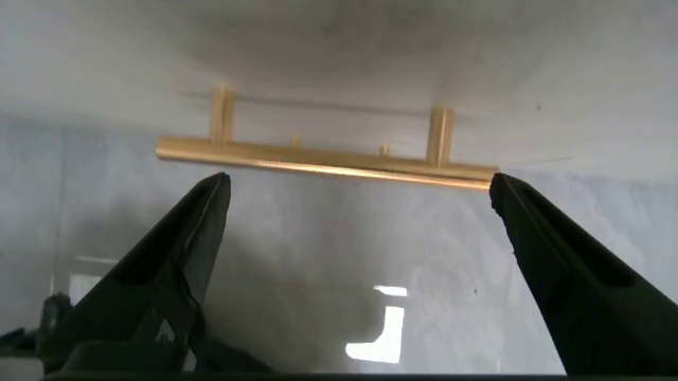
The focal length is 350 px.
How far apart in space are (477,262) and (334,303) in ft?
0.823

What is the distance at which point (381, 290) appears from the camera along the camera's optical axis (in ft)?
1.914

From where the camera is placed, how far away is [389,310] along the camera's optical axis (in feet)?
1.922

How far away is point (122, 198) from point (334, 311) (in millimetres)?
405

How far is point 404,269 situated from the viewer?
0.583 meters

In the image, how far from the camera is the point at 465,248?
1.917ft

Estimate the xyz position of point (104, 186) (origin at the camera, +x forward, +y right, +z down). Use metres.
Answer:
(0.583, -0.394, -0.003)

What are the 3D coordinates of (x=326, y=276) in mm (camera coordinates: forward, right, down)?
(581, -18, 148)

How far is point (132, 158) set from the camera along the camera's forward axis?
58.1 cm

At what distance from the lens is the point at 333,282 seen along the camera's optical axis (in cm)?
58.1

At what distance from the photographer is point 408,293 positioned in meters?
0.585

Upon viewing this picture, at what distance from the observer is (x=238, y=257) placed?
58.0 cm

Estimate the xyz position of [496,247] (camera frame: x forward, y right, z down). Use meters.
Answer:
(0.586, 0.268, 0.099)

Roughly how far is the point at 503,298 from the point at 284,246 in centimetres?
38.3

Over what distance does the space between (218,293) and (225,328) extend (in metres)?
0.063

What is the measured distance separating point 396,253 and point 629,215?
40.4 centimetres

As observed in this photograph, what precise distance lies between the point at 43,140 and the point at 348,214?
53.1cm

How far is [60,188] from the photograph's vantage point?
58.4 centimetres
